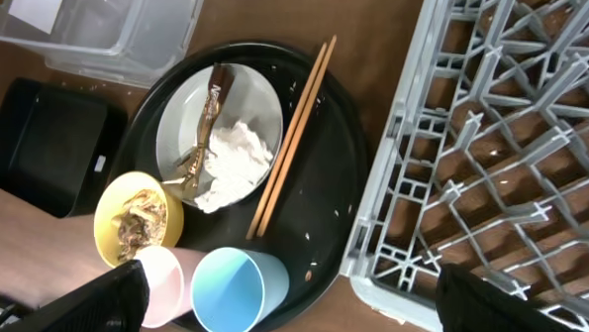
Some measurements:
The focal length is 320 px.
The wooden chopsticks near <293, 132> lies at a distance from the crumbly food scraps near <140, 226> of about 23 cm.
Seen from the camera, the wooden chopsticks near <293, 132> lies at a depth of 37 cm.
The crumpled napkin near <234, 162> appears at a camera distance of 36 cm.
In terms of distance to the camera, between the crumbly food scraps near <140, 226> and the shallow black tray near <45, 148> the larger belongs to the shallow black tray.
The real-world distance between the white plate near <259, 97> and the yellow bowl near <111, 206> is approximately 25 cm.
Of the large round black tray near <323, 211> and the yellow bowl near <111, 206>, the one sitting further away is the yellow bowl.
